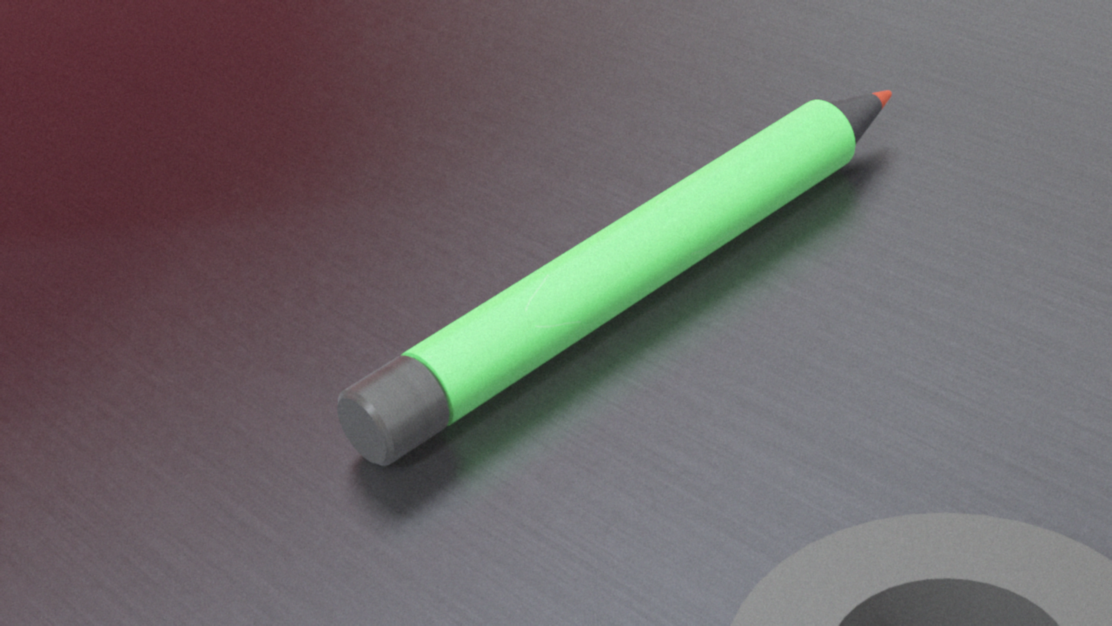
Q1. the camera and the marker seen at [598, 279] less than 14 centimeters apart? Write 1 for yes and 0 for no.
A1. 0

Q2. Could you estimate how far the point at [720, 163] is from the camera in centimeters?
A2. 36.8 centimeters

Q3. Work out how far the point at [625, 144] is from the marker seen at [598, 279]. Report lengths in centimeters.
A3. 7.3 centimeters

